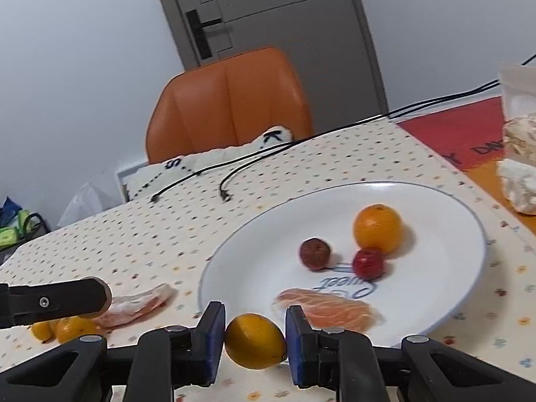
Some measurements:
Input: Planning a pinch grasp on the small orange near (378, 226): how wide is it?
A: 18 millimetres
B: 38 millimetres
Output: B: 38 millimetres
Input: I need to know which is nearer the camera, the brown round fruit near (315, 254) or the white plate near (440, 259).
A: the brown round fruit
B: the white plate
Output: B: the white plate
Input: Which one is farther, camera-wise: the small orange near (378, 226) or the peeled pomelo segment near (326, 311)?
A: the small orange
B: the peeled pomelo segment
Output: A: the small orange
